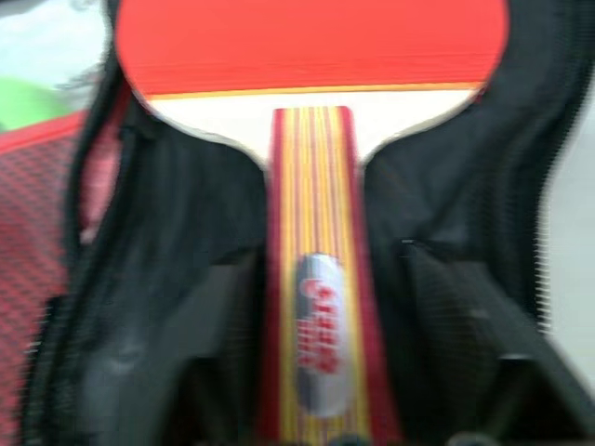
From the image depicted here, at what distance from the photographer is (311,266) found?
87 millimetres

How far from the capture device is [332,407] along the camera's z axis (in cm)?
7.5

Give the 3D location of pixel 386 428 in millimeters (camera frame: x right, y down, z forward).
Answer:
(19, 42, 74)

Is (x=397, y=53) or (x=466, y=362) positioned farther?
(x=397, y=53)

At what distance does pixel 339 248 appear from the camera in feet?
0.293

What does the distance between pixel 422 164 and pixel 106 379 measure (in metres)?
0.103

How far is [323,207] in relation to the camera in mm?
95

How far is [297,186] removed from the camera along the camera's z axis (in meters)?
0.098

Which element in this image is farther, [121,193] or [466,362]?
[121,193]

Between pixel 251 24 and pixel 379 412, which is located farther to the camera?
pixel 251 24

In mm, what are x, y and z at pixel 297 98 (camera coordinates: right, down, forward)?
(1, -39, 114)

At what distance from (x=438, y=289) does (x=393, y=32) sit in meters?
0.090

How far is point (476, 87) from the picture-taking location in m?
0.115

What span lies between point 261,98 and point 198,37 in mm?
33

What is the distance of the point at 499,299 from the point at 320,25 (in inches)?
4.05

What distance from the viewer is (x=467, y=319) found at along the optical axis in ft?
0.216

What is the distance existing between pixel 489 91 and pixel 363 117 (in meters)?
0.052

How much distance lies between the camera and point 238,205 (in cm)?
11.4

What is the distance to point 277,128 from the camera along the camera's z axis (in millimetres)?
109

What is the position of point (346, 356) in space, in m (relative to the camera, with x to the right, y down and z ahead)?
(0.011, 0.028, 0.078)

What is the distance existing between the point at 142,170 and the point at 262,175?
4.7 centimetres
